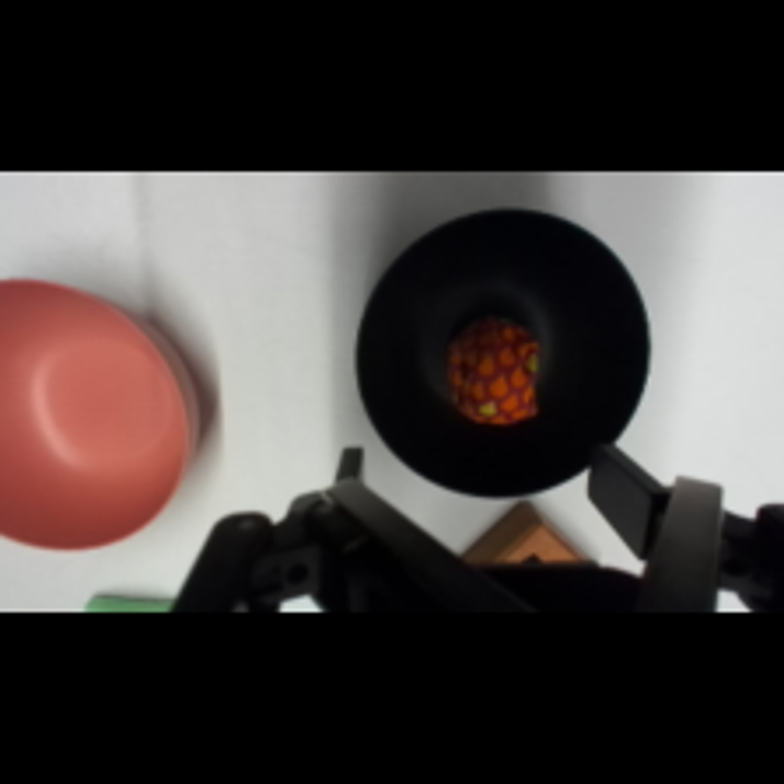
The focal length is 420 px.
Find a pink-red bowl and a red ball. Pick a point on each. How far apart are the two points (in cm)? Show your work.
Pink-red bowl: at (78, 428), depth ≈ 32.3 cm
Red ball: at (495, 369), depth ≈ 28.1 cm
Gap across the image ≈ 31.1 cm
Depth gap = 32.3 - 28.1 = 4.2 cm
Straight-line distance = √(gap across the image² + depth gap²) = √(31.1² + 4.2²) = 31.4 cm
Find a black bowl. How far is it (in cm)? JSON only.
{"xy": [407, 306], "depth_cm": 29.6}
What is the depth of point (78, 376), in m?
0.316
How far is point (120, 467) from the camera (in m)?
0.326
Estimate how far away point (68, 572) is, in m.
0.350
